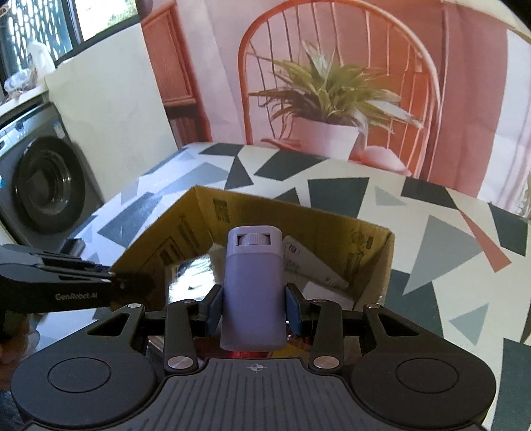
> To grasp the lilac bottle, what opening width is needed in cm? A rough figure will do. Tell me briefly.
roughly 3 centimetres
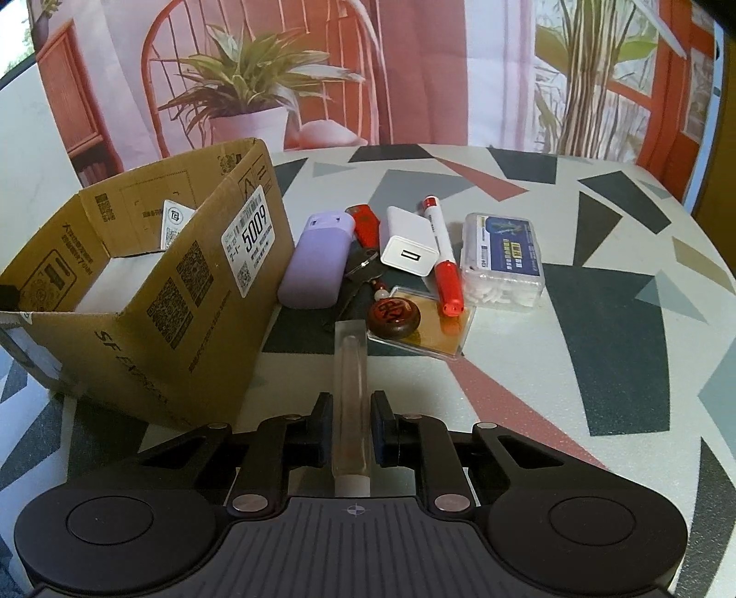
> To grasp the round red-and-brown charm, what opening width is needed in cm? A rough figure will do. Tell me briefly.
roughly 3 centimetres
